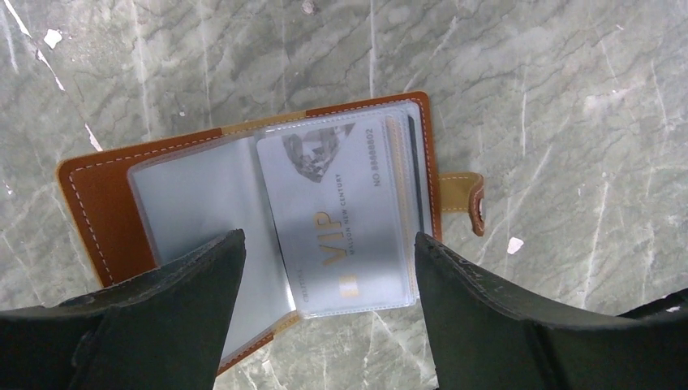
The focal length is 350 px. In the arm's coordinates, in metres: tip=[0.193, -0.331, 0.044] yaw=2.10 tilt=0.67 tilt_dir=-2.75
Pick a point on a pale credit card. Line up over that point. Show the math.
Pale credit card: pixel (325, 158)
Spot straight below the gripper: (327, 230)
Error right in the picture ≈ -0.001 m
Error up in the picture ≈ 0.033 m
Picture right, in the arm's axes = (cos(yaw), sin(yaw)) = (cos(2.10), sin(2.10)) = (-0.505, 0.863)
Picture up, in the arm's axes = (-sin(yaw), cos(yaw)) = (-0.863, -0.505)
Move = error right × picture right + error up × picture up = -0.001 × (-0.505, 0.863) + 0.033 × (-0.863, -0.505) = (-0.028, -0.018) m
Goal = tip + move = (0.193, -0.331) + (-0.028, -0.018) = (0.165, -0.349) m
Length of the move = √((-0.028)² + (-0.018)²) = 0.033 m
Lined up to begin with (within 0.02 m)? 0.033 ≥ 0.02, so no
